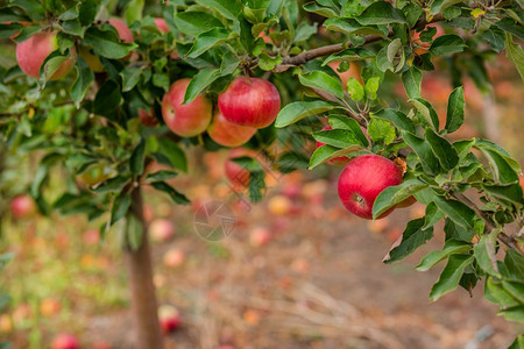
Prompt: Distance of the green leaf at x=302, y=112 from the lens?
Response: roughly 937 mm

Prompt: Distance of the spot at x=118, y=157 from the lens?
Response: roughly 1248 mm

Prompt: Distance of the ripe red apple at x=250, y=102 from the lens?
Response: roughly 1009 mm

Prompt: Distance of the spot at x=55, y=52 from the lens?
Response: roughly 1052 mm

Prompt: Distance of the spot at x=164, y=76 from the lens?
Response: roughly 1115 mm

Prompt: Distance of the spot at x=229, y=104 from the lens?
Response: roughly 1025 mm

